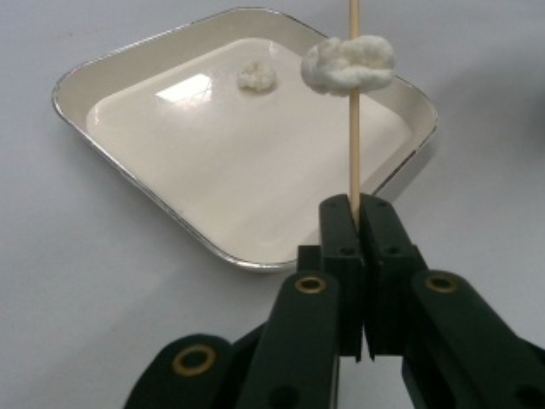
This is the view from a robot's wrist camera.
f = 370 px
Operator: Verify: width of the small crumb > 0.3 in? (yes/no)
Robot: yes
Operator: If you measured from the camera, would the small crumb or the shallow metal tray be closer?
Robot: the shallow metal tray
